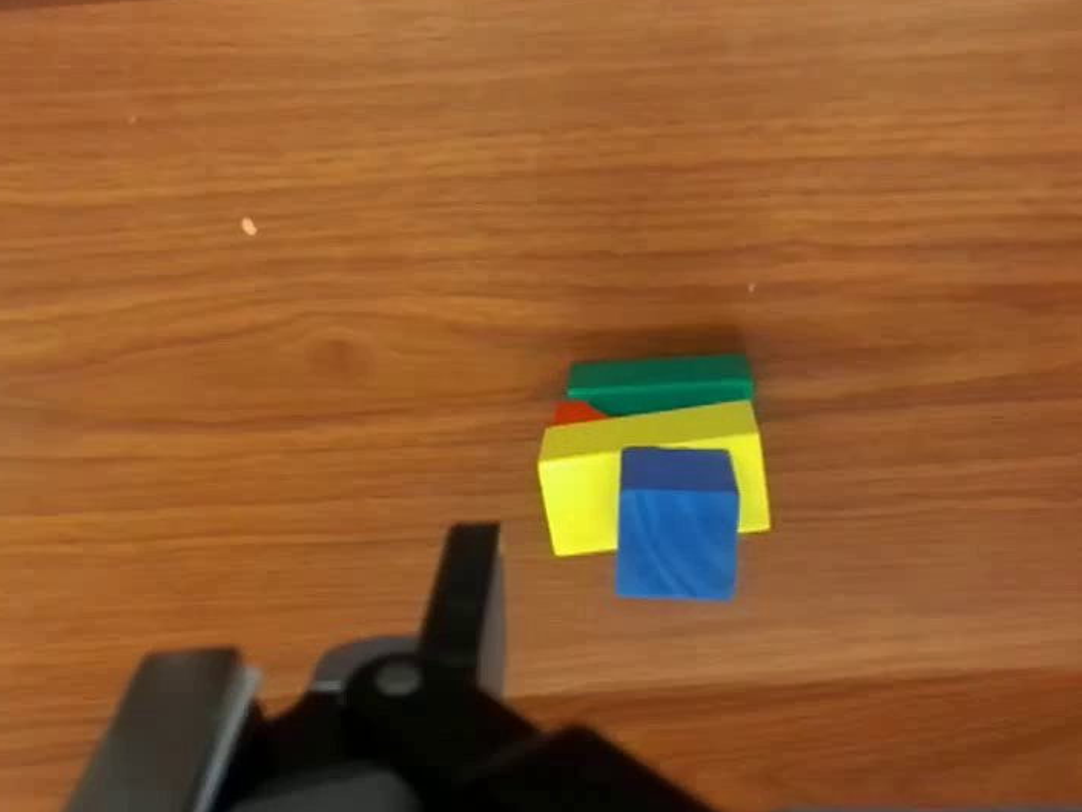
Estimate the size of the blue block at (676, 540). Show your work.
True size ≈ 3.8 cm
Edge pixels: (675, 598), (680, 449)
Size in the image = √((680 - 675)² + (598 - 449)²) = 149 px
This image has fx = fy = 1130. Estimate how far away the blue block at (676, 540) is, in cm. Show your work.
Distance from the camera = focal length · true size / size in the image = 1130 · 3.8 / 149 = 28.8 cm
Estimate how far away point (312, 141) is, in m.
0.359
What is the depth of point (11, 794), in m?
0.458
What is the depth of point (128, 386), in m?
0.392
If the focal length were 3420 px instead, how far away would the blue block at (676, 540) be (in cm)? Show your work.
Distance from the camera = focal length · true size / size in the image = 3420 · 3.8 / 149 = 87.2 cm
